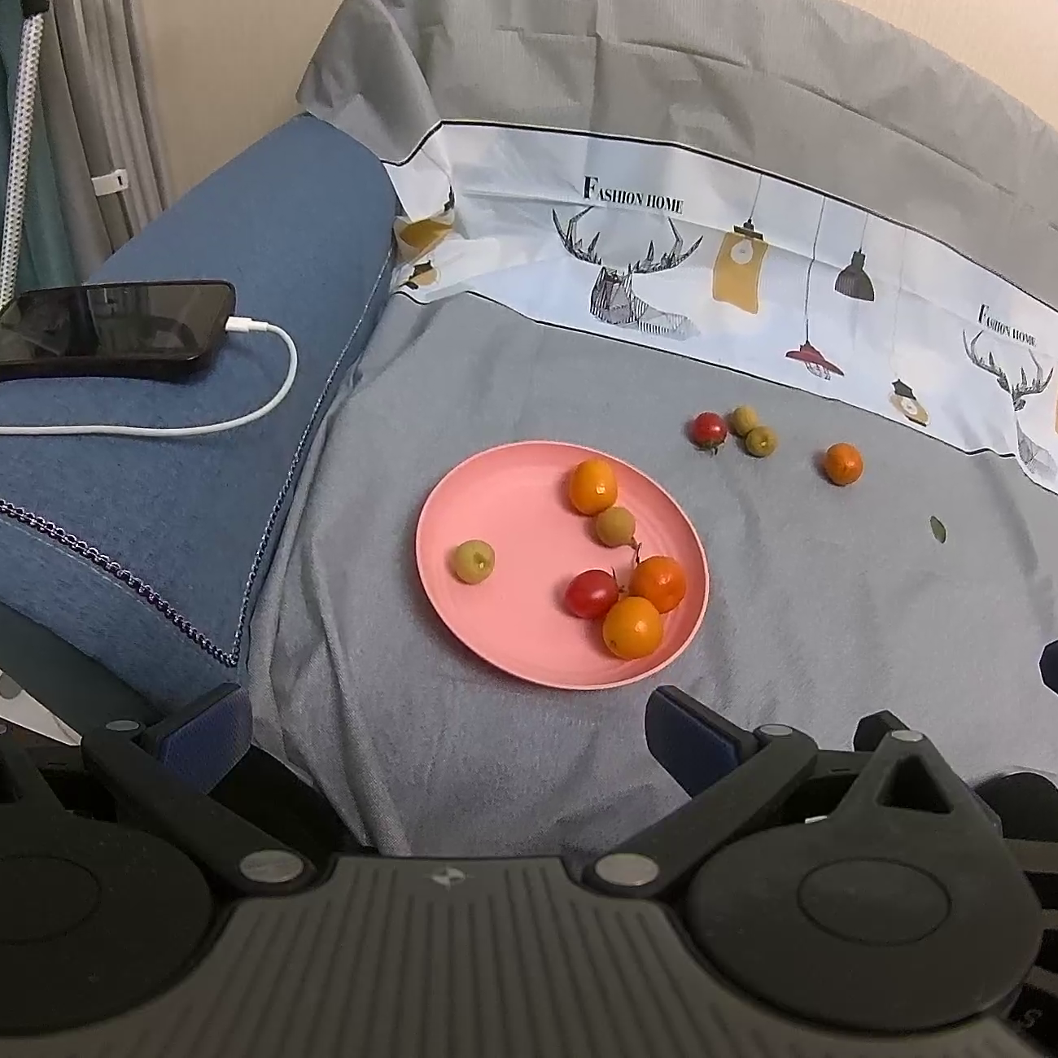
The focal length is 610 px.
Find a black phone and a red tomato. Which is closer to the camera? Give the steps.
Black phone: pixel (103, 330), depth ≈ 27.6 cm
Red tomato: pixel (592, 592), depth ≈ 36.6 cm
Depths: 27.6 < 36.6
Answer: black phone
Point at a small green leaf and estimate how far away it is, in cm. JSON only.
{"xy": [939, 530], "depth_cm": 44.8}
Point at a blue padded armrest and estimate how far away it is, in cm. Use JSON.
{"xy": [144, 489], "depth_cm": 25.4}
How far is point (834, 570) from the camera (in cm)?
41.7
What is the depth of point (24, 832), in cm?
5.4
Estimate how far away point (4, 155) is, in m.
0.50
